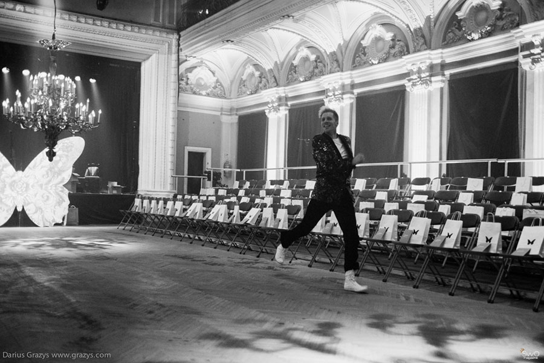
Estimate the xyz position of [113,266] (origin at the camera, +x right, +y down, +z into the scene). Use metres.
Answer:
(-1.82, 0.97, 6.21)

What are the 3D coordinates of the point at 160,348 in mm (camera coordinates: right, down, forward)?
(-598, 896, 2906)

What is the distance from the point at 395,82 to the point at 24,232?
995 cm

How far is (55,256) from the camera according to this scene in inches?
276

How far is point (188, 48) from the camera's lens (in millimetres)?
16547

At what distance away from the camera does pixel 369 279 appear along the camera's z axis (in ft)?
19.0

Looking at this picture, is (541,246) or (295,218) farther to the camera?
(295,218)

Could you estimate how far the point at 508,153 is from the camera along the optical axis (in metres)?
11.8

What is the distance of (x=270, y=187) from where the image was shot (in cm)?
1487

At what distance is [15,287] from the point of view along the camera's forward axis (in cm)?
468

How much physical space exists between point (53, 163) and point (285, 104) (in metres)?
8.06

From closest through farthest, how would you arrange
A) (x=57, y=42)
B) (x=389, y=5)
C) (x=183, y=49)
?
(x=57, y=42) < (x=389, y=5) < (x=183, y=49)

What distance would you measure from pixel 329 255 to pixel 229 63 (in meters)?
15.5

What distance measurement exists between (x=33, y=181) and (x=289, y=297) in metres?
11.4

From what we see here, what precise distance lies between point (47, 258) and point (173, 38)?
10350mm

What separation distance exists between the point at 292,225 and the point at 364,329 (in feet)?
15.3

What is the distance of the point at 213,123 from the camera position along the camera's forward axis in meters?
21.7

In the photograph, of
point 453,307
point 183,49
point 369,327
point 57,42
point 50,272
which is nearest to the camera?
point 369,327

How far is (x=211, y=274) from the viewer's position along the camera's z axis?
19.1ft

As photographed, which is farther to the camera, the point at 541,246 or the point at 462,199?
the point at 462,199

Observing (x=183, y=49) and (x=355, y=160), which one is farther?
(x=183, y=49)

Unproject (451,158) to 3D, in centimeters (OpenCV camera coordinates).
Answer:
(435, -56, 1310)

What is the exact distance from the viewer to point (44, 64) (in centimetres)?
1456
